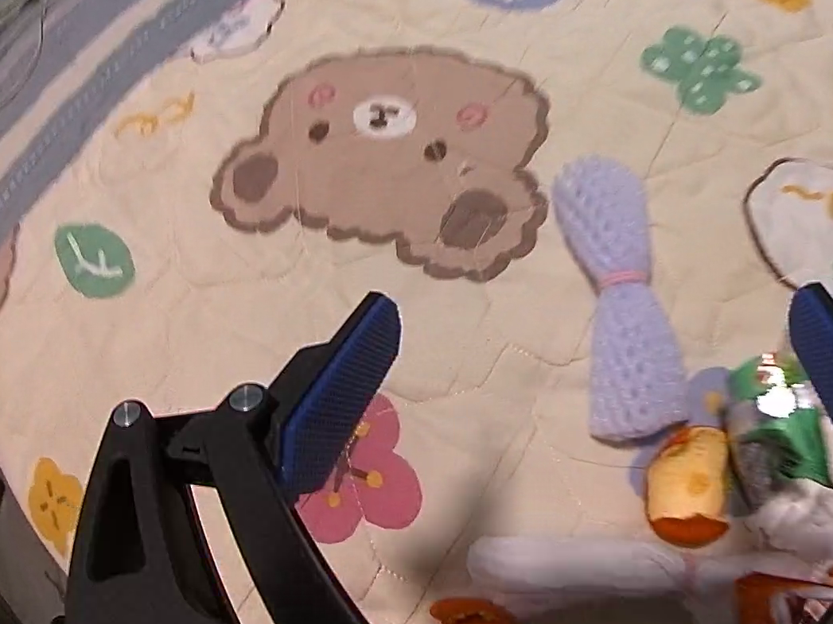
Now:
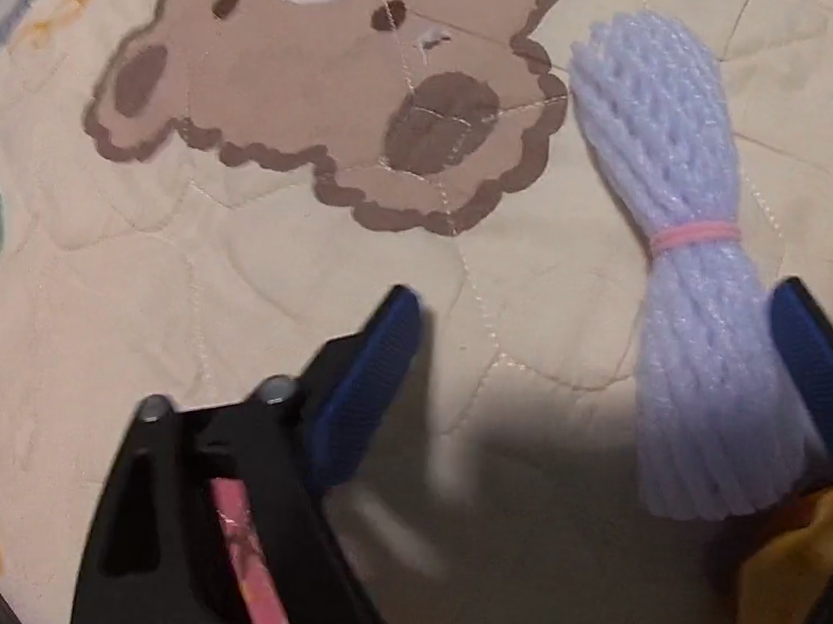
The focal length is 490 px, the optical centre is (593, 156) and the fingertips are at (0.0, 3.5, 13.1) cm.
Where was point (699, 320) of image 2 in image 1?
[624, 327]
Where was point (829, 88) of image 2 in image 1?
[720, 190]
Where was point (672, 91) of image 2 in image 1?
[608, 202]
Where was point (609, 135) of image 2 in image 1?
[573, 228]
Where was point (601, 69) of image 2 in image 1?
[569, 192]
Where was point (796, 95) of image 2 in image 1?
[695, 197]
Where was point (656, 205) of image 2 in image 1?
[598, 264]
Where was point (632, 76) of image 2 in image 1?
[585, 195]
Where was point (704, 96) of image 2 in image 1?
[628, 204]
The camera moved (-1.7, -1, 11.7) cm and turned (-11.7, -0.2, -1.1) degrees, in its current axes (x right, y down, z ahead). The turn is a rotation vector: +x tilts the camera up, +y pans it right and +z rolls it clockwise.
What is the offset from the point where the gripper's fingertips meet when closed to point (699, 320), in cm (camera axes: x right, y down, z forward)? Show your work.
Match in image 1: (624, 327)
Lens distortion: small
Without the rotation = (624, 327) rotated by (11.7, 0.2, 1.1) degrees = (622, 221)
Parallax in y = 221 - 320 = -99 px
Pixels from centre = 221 - 156 = 65 px
Depth = (focal length × move down - pixels from centre × move ahead) / parallax = (490 × (-1) - 65 × 11.7) / (-99) = (-490 - 760.5) / (-99) = -1250.5 / (-99) = 12.6 cm
Right of the camera ≈ 2.9 cm
Down from the camera ≈ 4.5 cm
From the fingertips = (right, down, depth) - fingertips = (2.9, 4.5, 12.6) - (0.0, 3.5, 13.1) = (2.9, 1.0, -0.5) cm
Between the fingers? maybe
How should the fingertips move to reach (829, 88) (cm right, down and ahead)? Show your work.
Match in image 1: (720, 190)
Lens distortion: too large to triangulate
Depth by eye ≈ 18.7 cm
Right of the camera ≈ 9.9 cm
Down from the camera ≈ -2.9 cm
From the fingertips = (right, down, depth) - fingertips = (9.9, -2.9, 18.7) - (0.0, 3.5, 13.1) = (9.9, -6.4, 5.6) cm
Between the fingers? no
